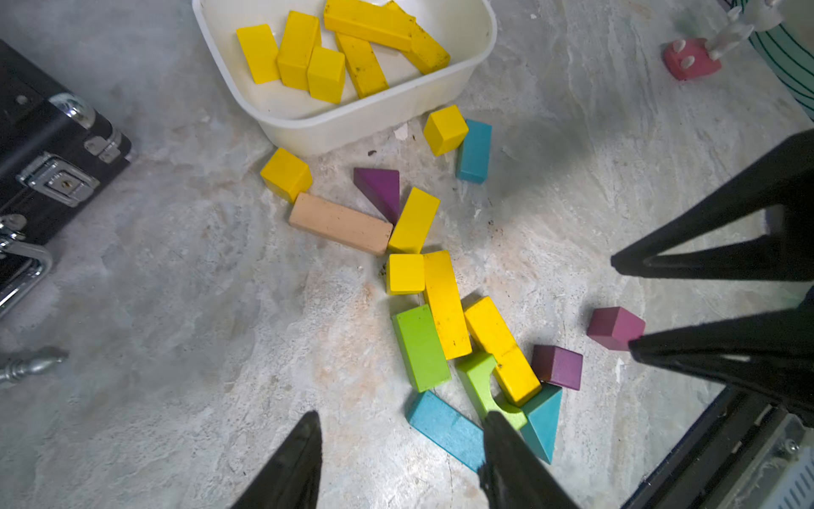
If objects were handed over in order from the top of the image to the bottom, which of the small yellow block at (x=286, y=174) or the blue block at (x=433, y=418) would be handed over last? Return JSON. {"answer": "the blue block"}
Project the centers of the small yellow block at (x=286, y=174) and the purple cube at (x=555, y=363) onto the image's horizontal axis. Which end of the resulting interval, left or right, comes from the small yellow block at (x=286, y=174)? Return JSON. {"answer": "left"}
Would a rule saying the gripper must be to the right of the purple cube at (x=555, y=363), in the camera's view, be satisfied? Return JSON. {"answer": "no"}
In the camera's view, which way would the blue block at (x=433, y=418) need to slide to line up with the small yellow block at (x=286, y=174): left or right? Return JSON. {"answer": "left"}
